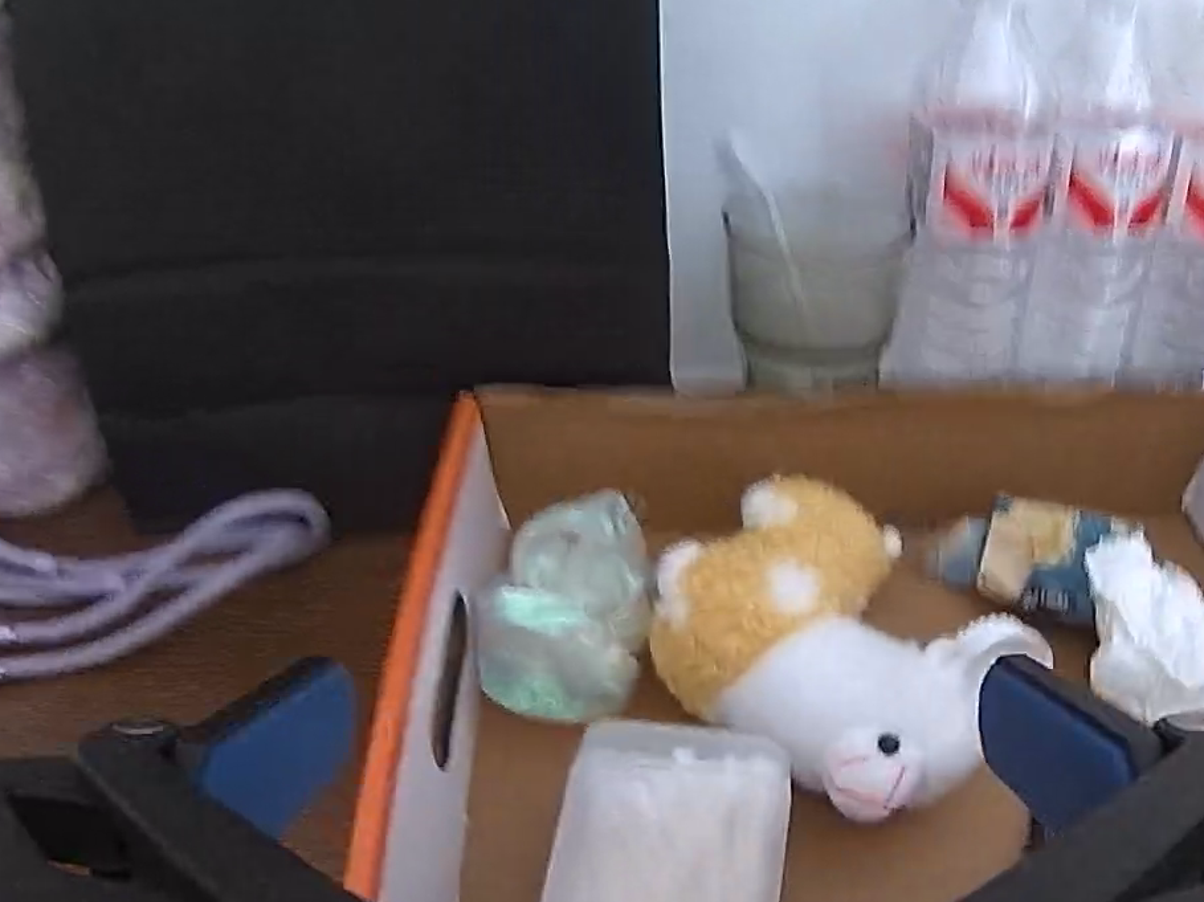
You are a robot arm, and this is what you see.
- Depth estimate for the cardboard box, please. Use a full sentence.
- The image puts the cardboard box at a depth of 28.9 cm.
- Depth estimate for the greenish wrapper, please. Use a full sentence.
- The image puts the greenish wrapper at a depth of 31.6 cm.
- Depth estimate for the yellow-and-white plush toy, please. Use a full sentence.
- The image puts the yellow-and-white plush toy at a depth of 30.6 cm.
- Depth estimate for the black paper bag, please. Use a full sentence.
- The image puts the black paper bag at a depth of 31.2 cm.
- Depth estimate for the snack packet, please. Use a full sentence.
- The image puts the snack packet at a depth of 36.7 cm.
